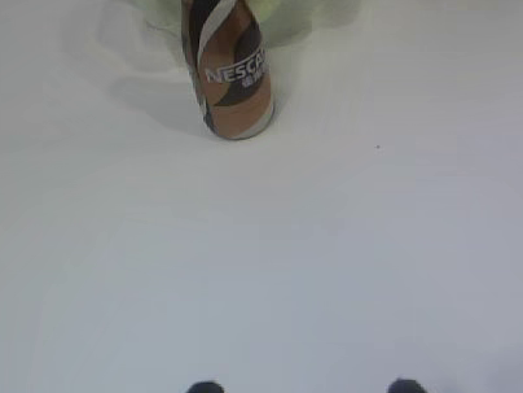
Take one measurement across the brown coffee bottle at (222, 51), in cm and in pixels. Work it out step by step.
Physical size ~ 5.4 cm
Endpoints: (187, 58), (262, 44)
Size in the image = sqrt((262 - 187)**2 + (58 - 44)**2) = 76 px
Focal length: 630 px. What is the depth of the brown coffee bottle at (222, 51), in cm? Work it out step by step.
Distance from the camera = focal length * physical size / size in the image = 630 * 5.4 / 76 = 44.8 cm
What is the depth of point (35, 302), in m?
0.426
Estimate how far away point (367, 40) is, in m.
0.554
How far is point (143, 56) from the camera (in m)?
0.581
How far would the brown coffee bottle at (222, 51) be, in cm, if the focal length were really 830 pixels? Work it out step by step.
Distance from the camera = focal length * physical size / size in the image = 830 * 5.4 / 76 = 59.0 cm
